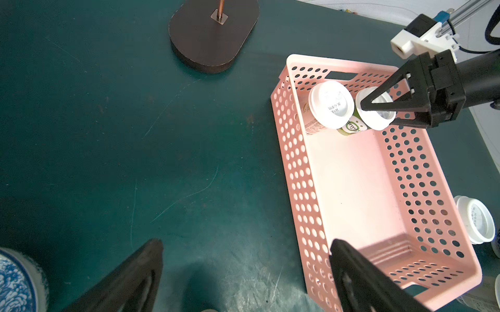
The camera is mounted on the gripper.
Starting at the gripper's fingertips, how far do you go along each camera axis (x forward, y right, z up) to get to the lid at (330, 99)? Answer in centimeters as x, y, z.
(17.3, 12.8, 12.5)

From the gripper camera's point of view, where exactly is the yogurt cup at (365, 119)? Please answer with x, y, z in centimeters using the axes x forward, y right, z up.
(28.4, 19.2, 4.8)

